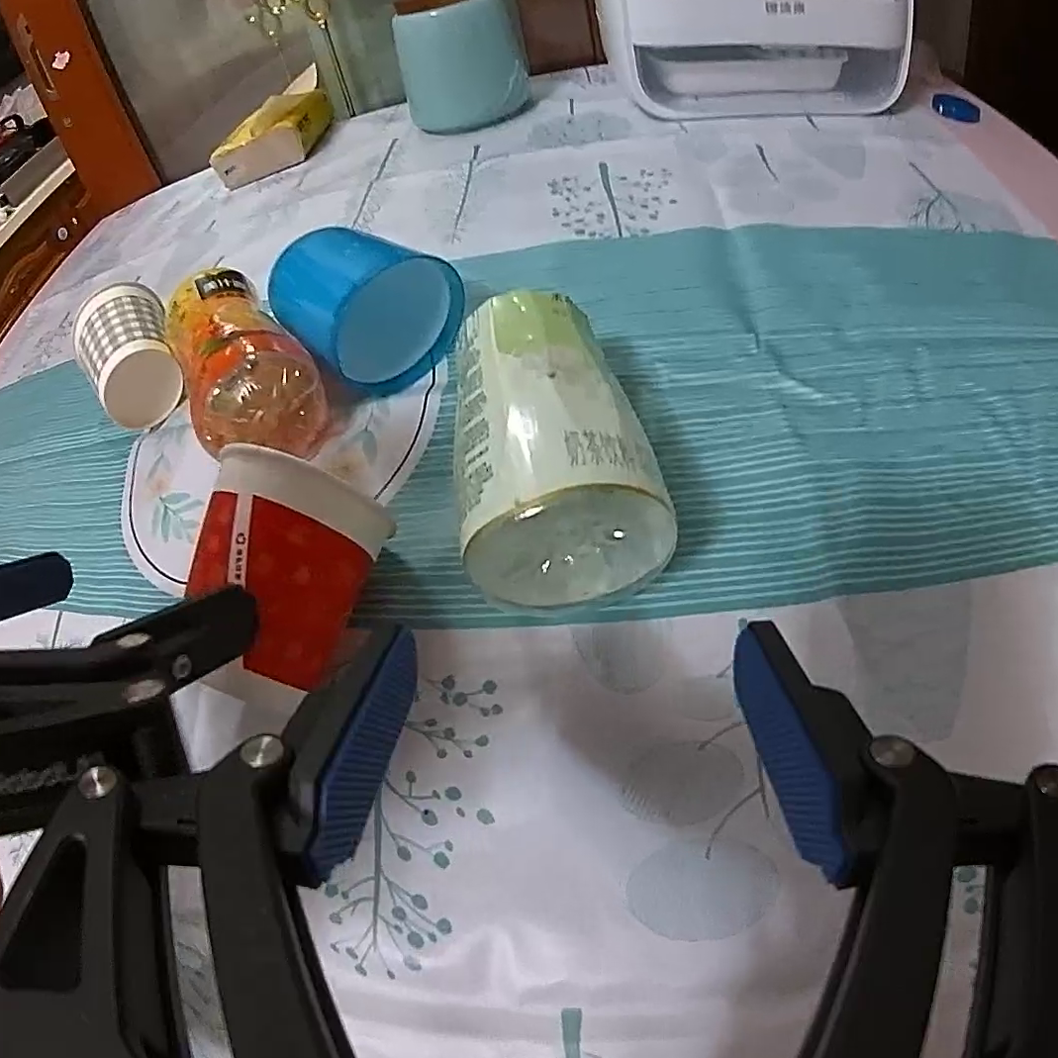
The span of the pale green bottle from edge to edge is 0.059 metres.
In the real world, the longest dimension of the pale green bottle is about 0.113 metres.
Seen from the camera, the pale green bottle lies at a depth of 0.160 metres.
